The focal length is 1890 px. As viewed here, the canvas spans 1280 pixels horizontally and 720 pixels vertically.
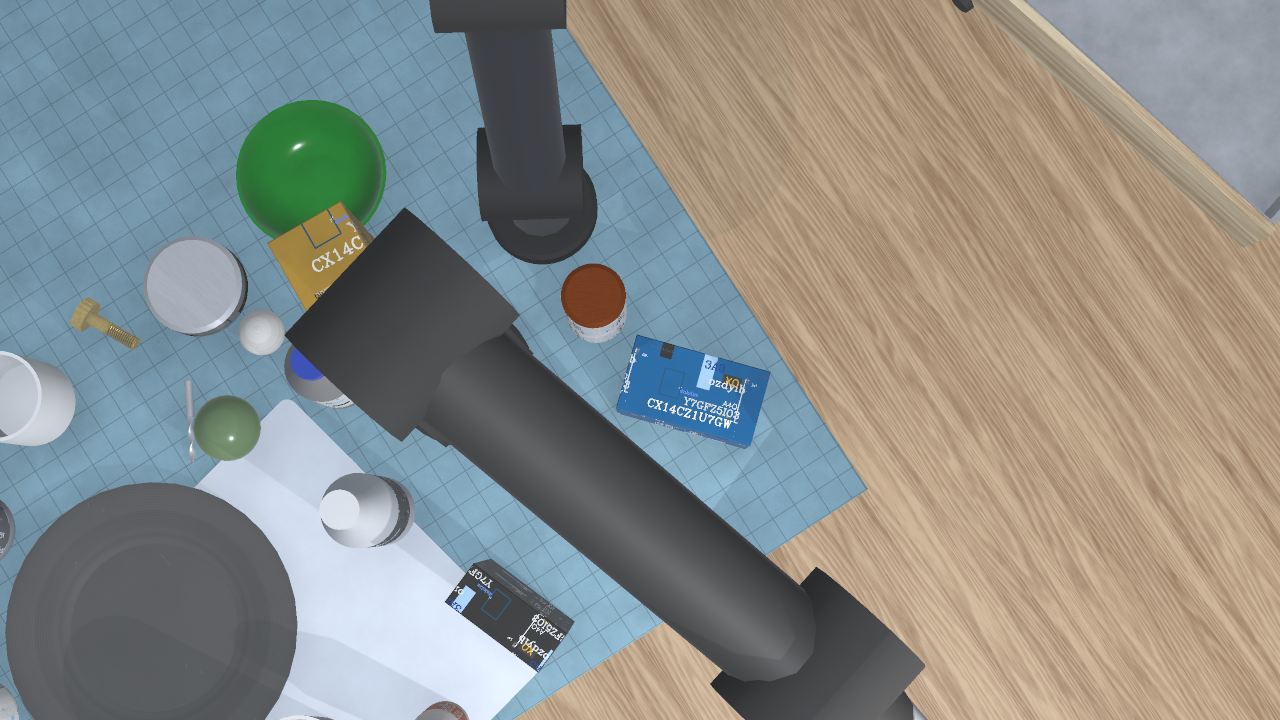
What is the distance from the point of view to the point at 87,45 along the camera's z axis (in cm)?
168.3

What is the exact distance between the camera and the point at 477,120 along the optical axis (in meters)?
1.678

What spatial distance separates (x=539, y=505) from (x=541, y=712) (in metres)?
1.218

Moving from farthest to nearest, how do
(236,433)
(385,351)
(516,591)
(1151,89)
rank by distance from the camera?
(1151,89) → (236,433) → (516,591) → (385,351)

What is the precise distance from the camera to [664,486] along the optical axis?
1137mm

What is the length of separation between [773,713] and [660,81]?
1327 millimetres

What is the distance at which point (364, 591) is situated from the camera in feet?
5.382

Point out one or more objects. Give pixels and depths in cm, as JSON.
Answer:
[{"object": "bolt", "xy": [92, 318], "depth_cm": 164.1}]

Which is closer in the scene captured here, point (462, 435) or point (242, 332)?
point (462, 435)

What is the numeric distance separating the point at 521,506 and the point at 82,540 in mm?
379

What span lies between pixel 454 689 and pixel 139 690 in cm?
27.1

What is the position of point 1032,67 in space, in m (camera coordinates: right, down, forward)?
(0.490, -0.365, 2.359)

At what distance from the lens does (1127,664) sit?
229.6 centimetres

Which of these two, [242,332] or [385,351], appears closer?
[385,351]

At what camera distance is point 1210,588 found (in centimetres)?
230.4

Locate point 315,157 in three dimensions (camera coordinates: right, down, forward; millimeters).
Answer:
(-287, -179, 1670)

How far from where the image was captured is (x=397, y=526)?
1.546 meters

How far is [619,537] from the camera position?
1123 millimetres
